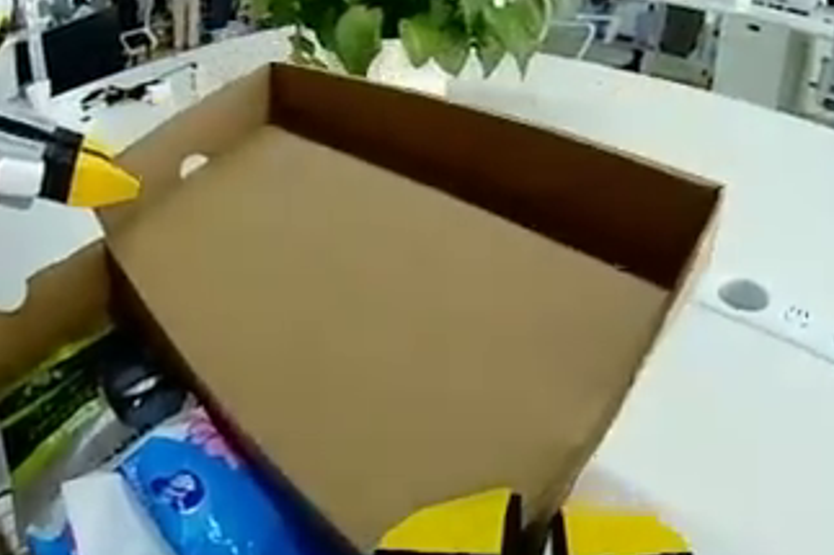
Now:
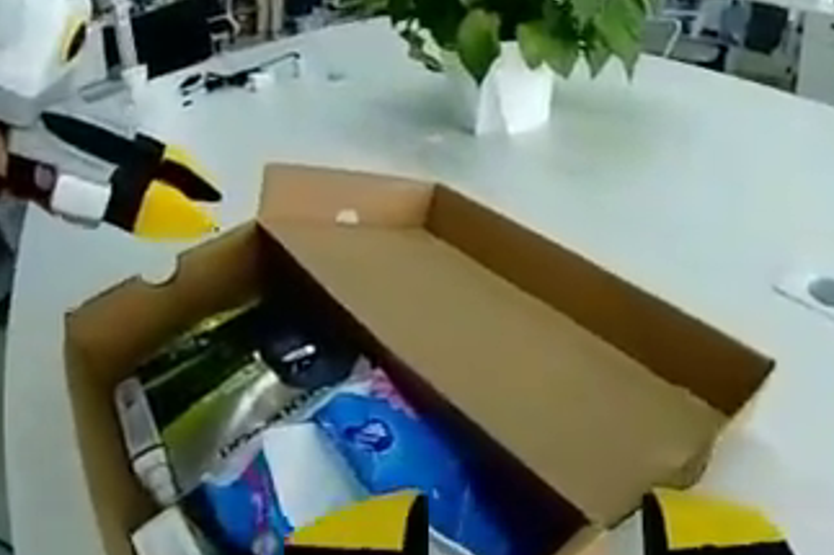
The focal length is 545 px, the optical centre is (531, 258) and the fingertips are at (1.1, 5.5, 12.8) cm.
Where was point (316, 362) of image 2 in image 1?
[153, 397]
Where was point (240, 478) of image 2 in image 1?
[62, 533]
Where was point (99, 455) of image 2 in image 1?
out of view
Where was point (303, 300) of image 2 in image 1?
[144, 327]
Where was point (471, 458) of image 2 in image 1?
[293, 514]
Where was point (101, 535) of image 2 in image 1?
out of view
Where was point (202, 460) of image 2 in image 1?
[39, 509]
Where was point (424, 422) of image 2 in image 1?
[245, 470]
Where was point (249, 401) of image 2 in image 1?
[85, 442]
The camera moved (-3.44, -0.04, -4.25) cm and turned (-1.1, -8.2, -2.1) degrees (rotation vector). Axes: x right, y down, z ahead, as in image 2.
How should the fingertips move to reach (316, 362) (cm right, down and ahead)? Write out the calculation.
Same point in image 1: (153, 397)
Lens distortion: too large to triangulate
Depth by eye: about 27.5 cm
Right of the camera: about -11.7 cm
Down from the camera: about 5.6 cm
From the fingertips = (right, down, depth) - fingertips = (-11.7, 5.6, 27.5) - (1.1, 5.5, 12.8) = (-12.8, 0.1, 14.7) cm
Between the fingers? no
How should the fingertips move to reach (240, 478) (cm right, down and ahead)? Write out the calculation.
Same point in image 1: (62, 533)
Lens distortion: too large to triangulate
Depth by eye: about 18.8 cm
Right of the camera: about -12.0 cm
Down from the camera: about 9.1 cm
From the fingertips = (right, down, depth) - fingertips = (-12.0, 9.1, 18.8) - (1.1, 5.5, 12.8) = (-13.1, 3.6, 6.0) cm
Between the fingers? no
